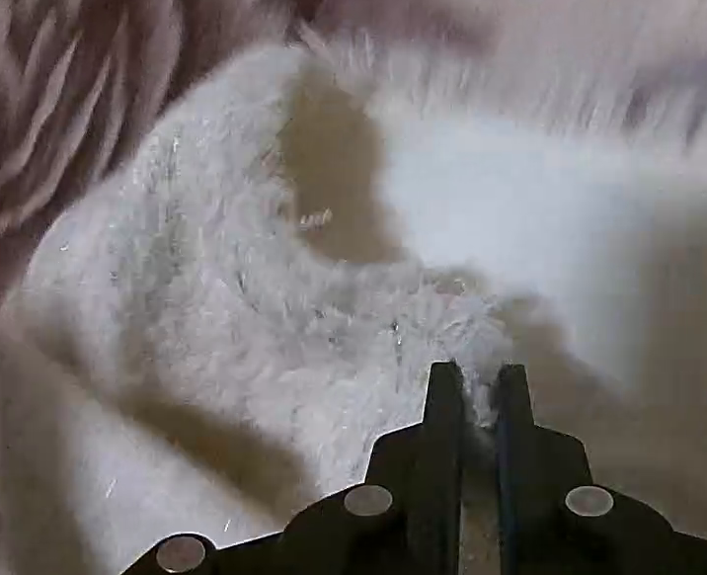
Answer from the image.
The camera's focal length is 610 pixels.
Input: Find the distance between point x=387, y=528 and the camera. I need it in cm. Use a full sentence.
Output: In camera coordinates, point x=387, y=528 has a depth of 7.0 centimeters.
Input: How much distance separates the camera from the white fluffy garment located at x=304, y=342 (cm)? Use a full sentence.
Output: The camera is separated from the white fluffy garment located at x=304, y=342 by 11.2 centimeters.
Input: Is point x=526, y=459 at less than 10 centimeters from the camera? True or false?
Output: true
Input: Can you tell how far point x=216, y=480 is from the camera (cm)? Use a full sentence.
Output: Point x=216, y=480 is at a depth of 11.5 centimeters.
